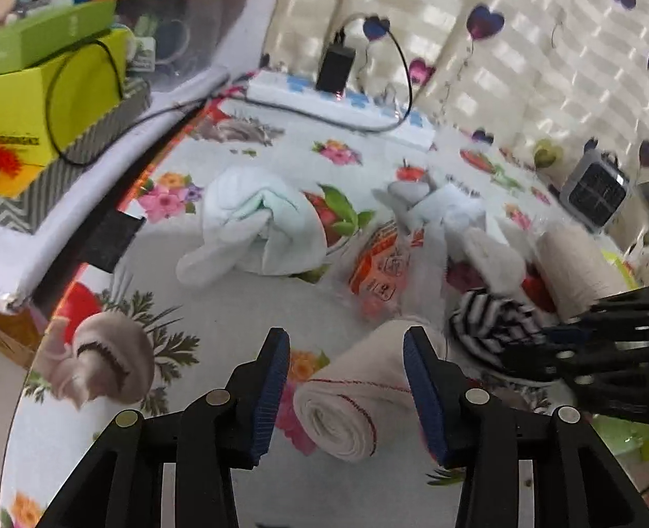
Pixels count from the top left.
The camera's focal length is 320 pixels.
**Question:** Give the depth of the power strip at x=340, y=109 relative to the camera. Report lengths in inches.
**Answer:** Its depth is about 14.5 inches.

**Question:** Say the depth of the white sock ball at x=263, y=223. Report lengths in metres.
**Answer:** Close to 0.172 metres.

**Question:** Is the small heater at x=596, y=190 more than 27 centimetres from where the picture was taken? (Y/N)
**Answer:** Y

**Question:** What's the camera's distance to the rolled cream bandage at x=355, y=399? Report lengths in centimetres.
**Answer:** I'd estimate 12.3 centimetres.

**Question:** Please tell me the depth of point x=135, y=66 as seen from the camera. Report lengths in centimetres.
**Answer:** Depth: 30.3 centimetres.

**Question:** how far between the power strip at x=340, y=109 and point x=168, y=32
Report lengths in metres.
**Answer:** About 0.261 metres, straight-line.

